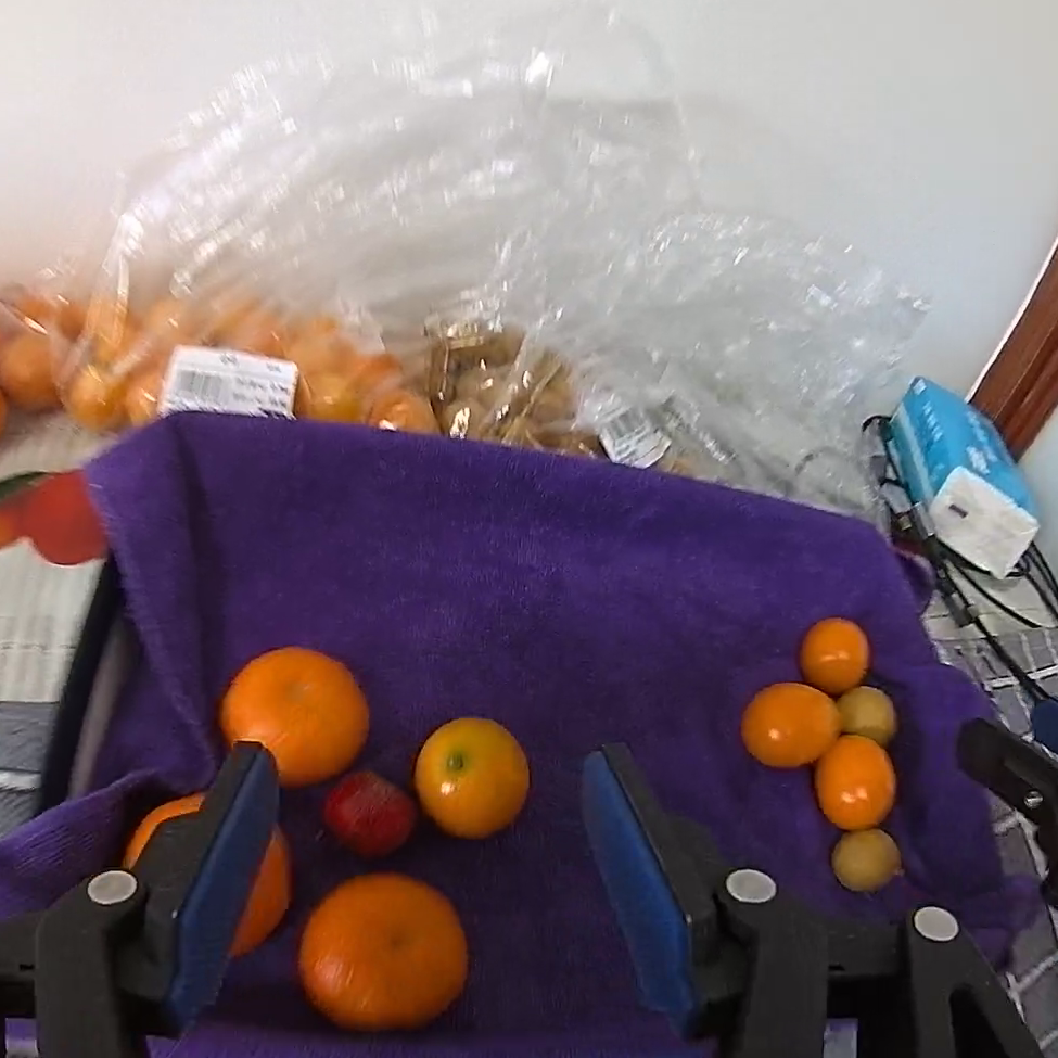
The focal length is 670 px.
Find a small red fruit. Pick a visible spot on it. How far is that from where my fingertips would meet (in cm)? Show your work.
Where the fingertips would meet: at (430, 759), depth ≈ 13.1 cm
Small red fruit: at (368, 814), depth ≈ 16.9 cm
Ahead = object depth - fingertip depth = 16.9 - 13.1 = 3.8 cm
Right of the fingertips ≈ -1.7 cm
Down from the fingertips ≈ 2.6 cm
Straight-line distance = sqrt(ahead^2 + right^2 + down^2) = sqrt(3.8^2 + (-1.7)^2 + 2.6^2) = 4.9 cm
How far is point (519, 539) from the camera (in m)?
0.261
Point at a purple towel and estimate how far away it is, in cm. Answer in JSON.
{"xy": [527, 581], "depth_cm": 25.4}
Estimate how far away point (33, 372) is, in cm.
25.7
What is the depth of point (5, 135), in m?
0.225
